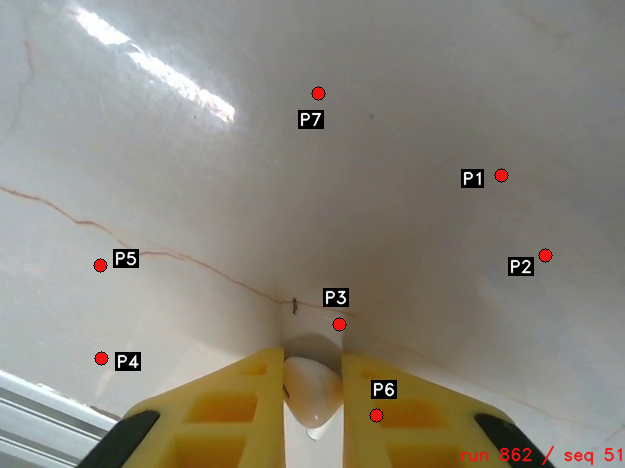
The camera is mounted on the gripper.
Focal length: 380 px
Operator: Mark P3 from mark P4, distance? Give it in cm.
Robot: ~6.8 centimeters
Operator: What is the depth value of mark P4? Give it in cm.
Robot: ~10.4 centimeters
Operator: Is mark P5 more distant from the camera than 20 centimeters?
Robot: No
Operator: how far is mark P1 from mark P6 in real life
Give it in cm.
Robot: ~4.5 centimeters
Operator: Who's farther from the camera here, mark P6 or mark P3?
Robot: Mark P3
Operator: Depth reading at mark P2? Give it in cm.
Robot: ~7.1 centimeters
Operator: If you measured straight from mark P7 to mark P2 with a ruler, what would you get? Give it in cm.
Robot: ~5.1 centimeters
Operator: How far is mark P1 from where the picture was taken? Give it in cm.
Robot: ~6.3 centimeters
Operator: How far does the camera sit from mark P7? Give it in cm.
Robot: ~5.9 centimeters
